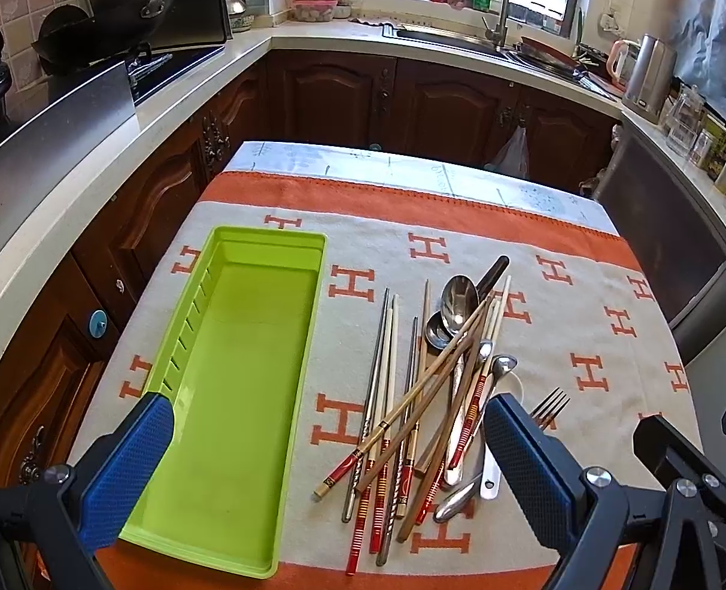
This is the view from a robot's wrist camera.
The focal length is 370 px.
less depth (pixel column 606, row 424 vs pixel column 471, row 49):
pixel column 606, row 424
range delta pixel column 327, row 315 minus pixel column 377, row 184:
-0.162 m
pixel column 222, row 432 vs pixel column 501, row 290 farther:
pixel column 501, row 290
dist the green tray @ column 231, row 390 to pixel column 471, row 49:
1.166 m
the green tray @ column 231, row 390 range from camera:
0.286 m
